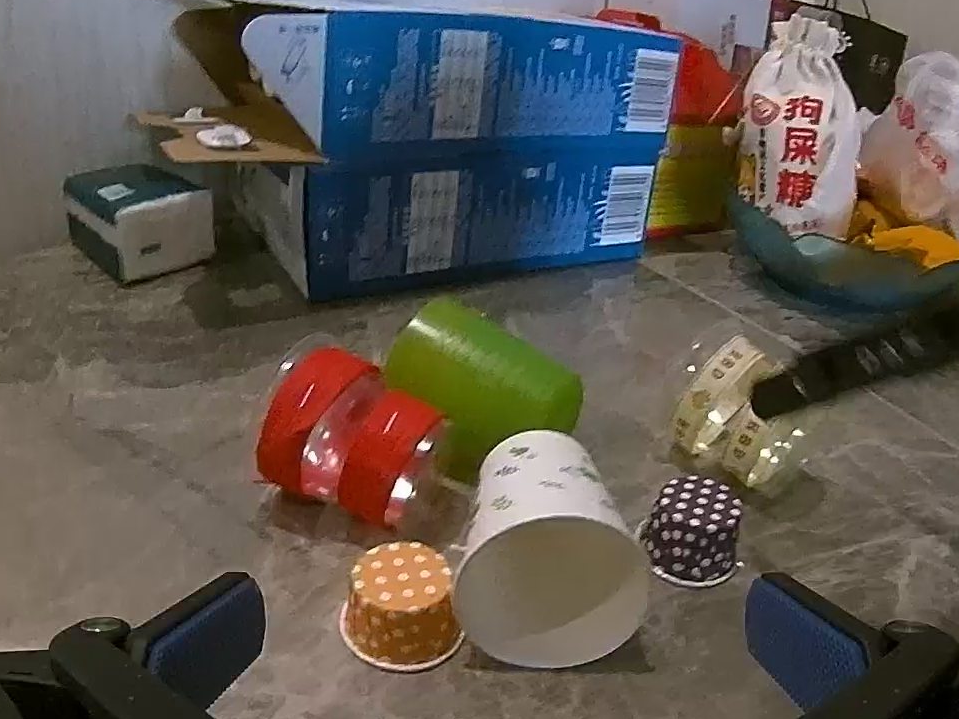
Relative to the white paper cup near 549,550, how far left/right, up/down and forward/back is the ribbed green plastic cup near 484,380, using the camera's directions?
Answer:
0.9 inches to the left, then 2.4 inches up, then 3.7 inches forward
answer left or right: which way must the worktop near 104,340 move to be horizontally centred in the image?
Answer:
right
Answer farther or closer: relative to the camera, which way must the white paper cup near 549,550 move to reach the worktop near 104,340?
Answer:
farther
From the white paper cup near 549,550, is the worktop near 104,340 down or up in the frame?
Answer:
up
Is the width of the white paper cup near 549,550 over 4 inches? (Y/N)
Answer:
N
